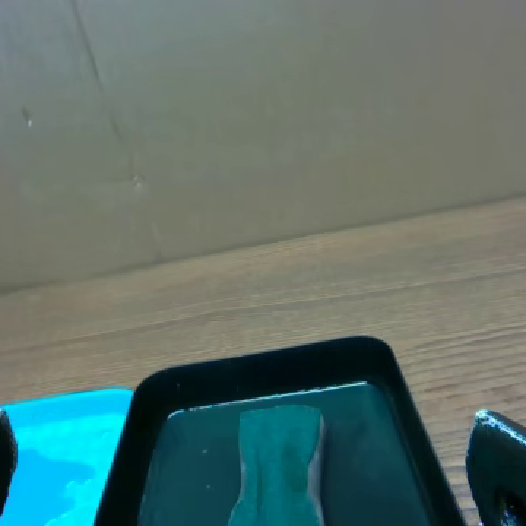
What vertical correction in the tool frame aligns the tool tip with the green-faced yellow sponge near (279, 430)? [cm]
In the gripper's own frame, the vertical correction needed to align with the green-faced yellow sponge near (279, 430) is 15.4 cm down.
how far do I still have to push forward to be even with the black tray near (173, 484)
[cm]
15.1 cm in the pointing direction.
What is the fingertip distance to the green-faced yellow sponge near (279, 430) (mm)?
The fingertips are 224 mm from the green-faced yellow sponge near (279, 430).
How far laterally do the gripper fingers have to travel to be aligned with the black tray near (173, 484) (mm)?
Estimate: 44 mm to the left.
